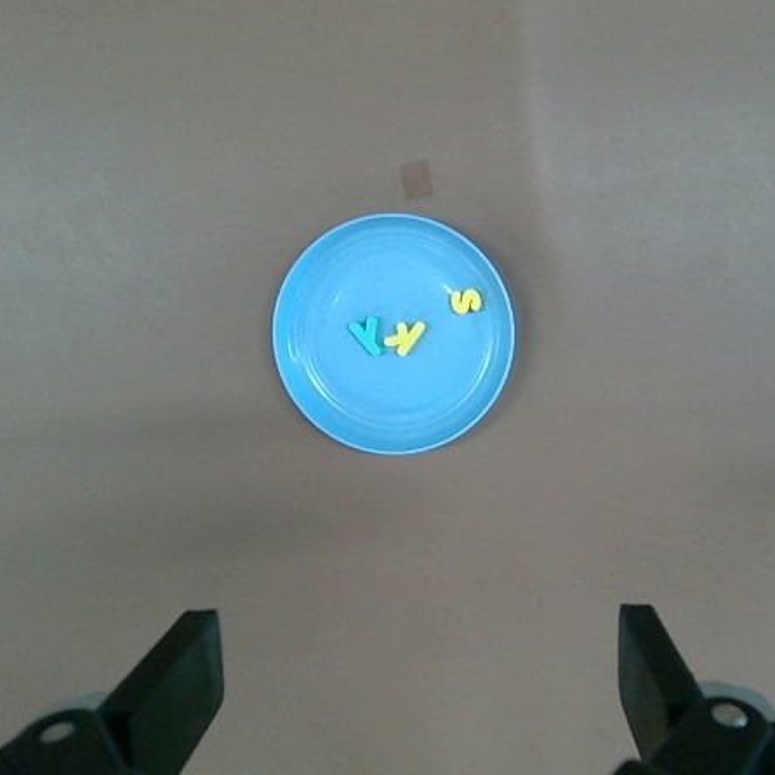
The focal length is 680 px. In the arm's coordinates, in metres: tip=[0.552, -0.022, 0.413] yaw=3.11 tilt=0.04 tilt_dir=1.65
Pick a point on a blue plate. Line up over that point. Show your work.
Blue plate: at (393, 270)
Where the gripper would land: (452, 376)
Offset right in the picture: about -0.047 m
Offset up in the picture: about 0.091 m
Picture right, in the arm's axes = (cos(yaw), sin(yaw)) = (cos(3.11), sin(3.11)) = (-1.000, 0.032)
Picture up, in the arm's axes = (-sin(yaw), cos(yaw)) = (-0.032, -1.000)
Move = offset right * picture right + offset up * picture up = -0.047 * (-1.000, 0.032) + 0.091 * (-0.032, -1.000) = (0.044, -0.093) m
New position = tip + move = (0.552, -0.022) + (0.044, -0.093) = (0.596, -0.115) m
Distance to move = sqrt(0.044^2 + (-0.093)^2) = 0.103 m
Lined up before moving (within 0.02 m)? 0.103 >= 0.02, so no
